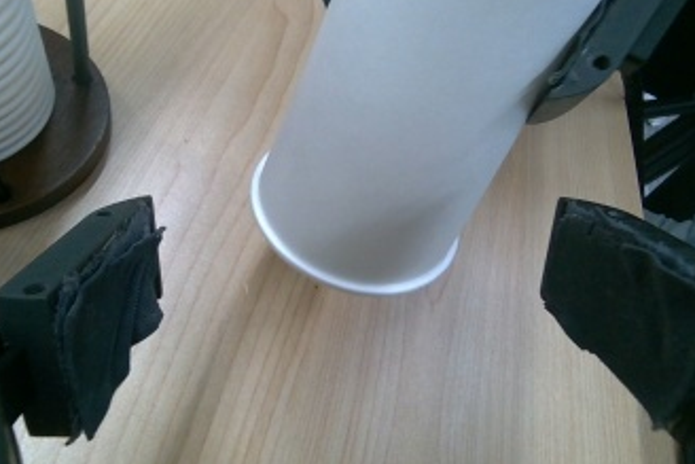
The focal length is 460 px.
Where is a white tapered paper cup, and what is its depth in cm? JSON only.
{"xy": [446, 32], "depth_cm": 9.5}
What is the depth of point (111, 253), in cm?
7.5
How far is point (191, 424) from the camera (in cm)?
15.7
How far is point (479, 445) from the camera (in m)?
0.181
